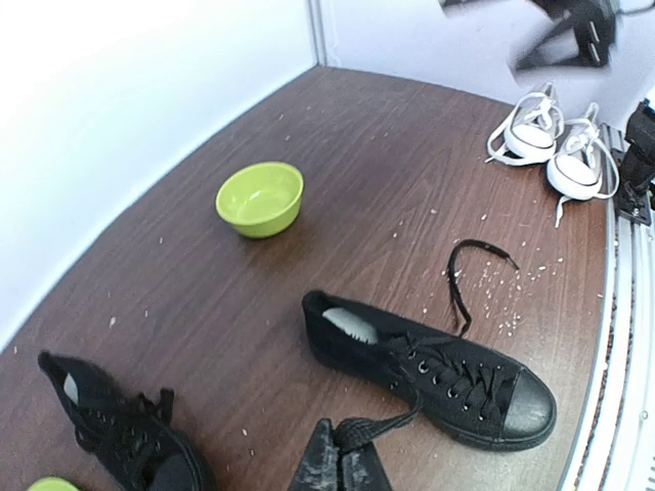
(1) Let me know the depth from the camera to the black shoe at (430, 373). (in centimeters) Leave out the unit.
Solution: 25.8
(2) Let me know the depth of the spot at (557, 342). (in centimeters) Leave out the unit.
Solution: 30.9
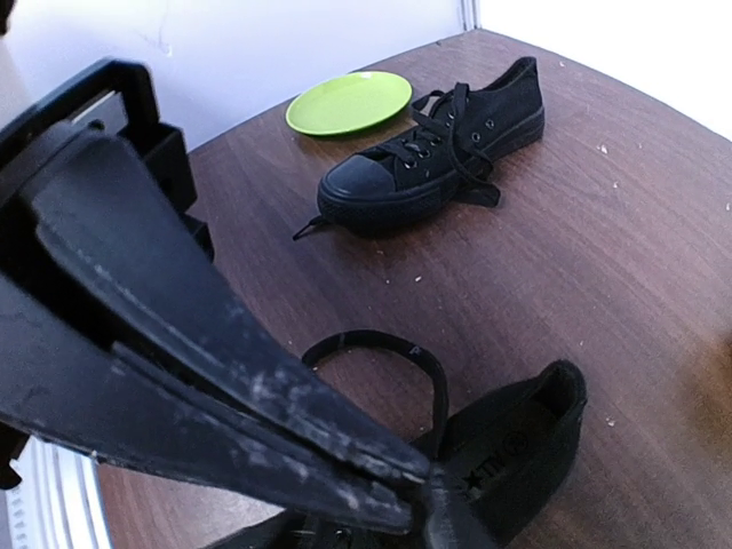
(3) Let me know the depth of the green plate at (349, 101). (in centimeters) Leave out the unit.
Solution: 44.2
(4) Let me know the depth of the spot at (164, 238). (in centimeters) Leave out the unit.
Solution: 5.0
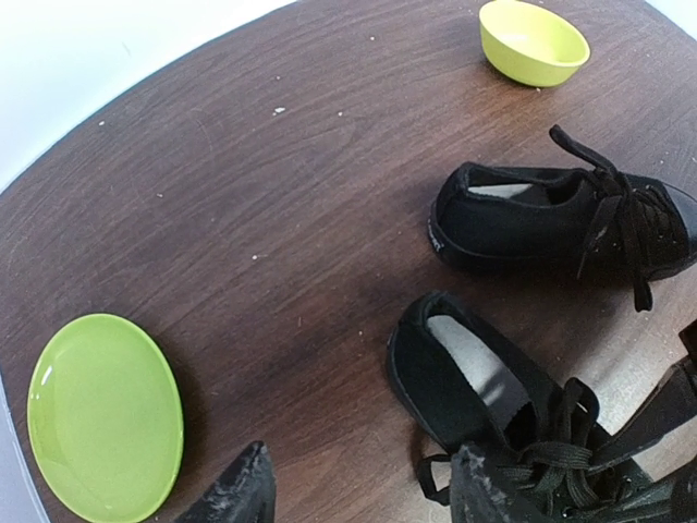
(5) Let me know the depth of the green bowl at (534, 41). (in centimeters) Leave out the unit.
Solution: 30.7
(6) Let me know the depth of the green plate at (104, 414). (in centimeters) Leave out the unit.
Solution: 20.6
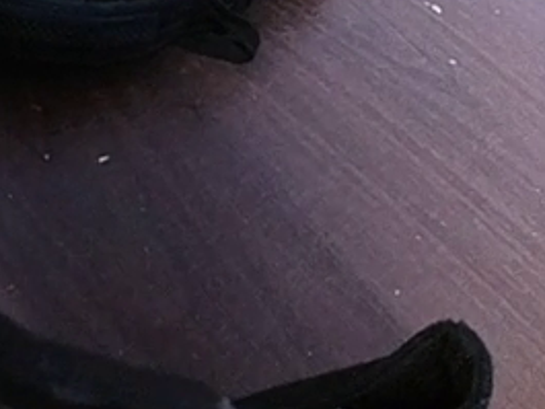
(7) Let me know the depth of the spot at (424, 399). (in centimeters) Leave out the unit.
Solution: 16.0
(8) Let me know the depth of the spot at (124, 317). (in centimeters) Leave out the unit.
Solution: 21.6
